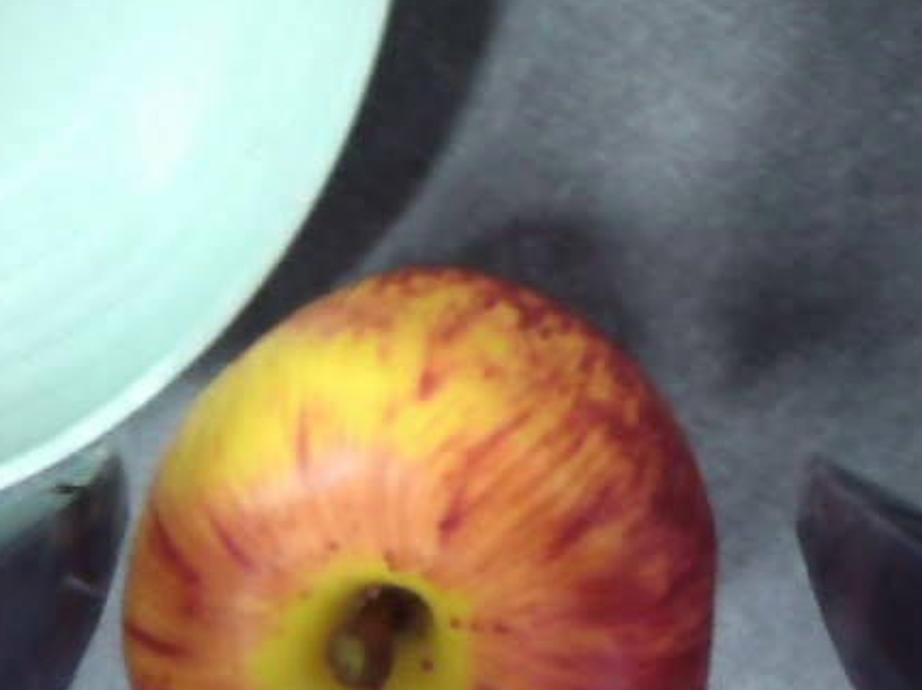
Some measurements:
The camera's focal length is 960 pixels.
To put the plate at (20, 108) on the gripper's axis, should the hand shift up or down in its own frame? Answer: up
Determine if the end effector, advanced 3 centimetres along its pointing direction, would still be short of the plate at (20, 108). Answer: yep
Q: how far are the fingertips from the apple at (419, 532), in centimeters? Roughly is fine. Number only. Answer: 4
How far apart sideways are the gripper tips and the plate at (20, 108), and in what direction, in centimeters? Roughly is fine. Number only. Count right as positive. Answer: -7
